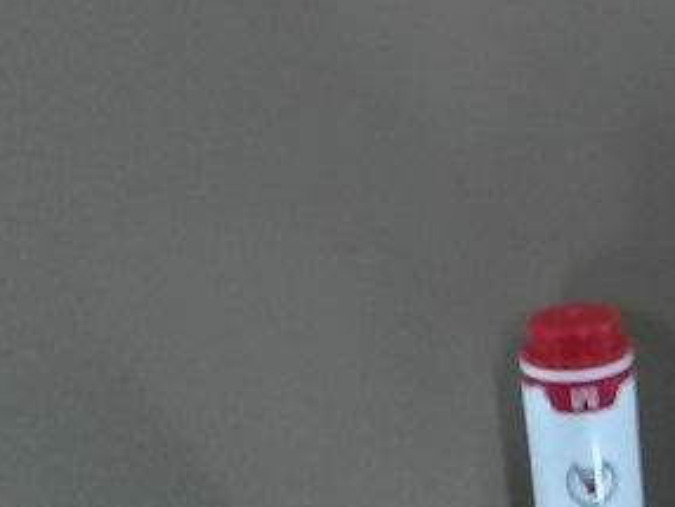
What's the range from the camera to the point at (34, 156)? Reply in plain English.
In this image, the depth of the point at (34, 156) is roughly 0.171 m.

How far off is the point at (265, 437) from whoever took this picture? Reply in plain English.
From the lens, the point at (265, 437) is about 0.175 m away.

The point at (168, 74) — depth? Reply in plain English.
The estimated depth of the point at (168, 74) from the camera is 0.163 m.

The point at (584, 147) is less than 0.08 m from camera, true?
no

